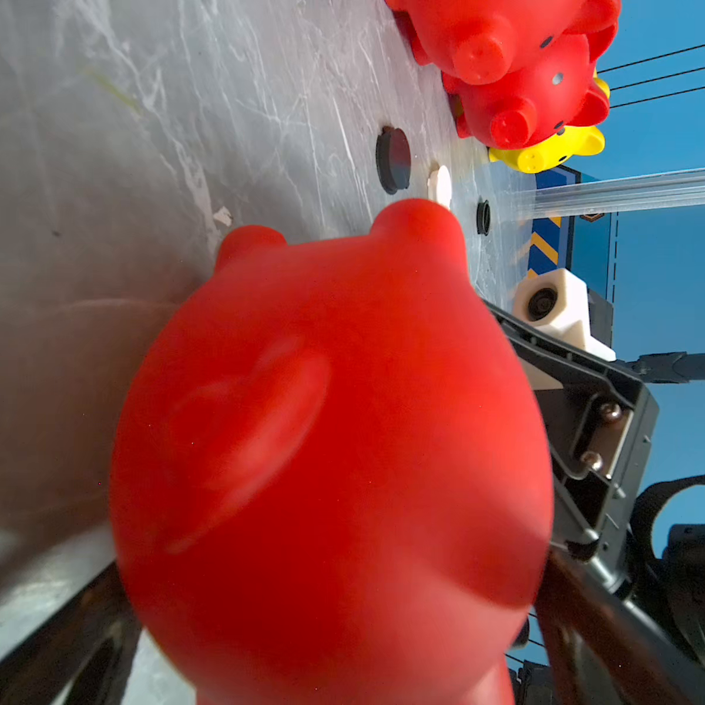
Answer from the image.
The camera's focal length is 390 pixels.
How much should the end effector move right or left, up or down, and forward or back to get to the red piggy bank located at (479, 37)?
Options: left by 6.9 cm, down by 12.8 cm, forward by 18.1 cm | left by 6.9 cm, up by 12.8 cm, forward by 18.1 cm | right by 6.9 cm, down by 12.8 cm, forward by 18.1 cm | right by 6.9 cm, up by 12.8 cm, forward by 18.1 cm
right by 6.9 cm, up by 12.8 cm, forward by 18.1 cm
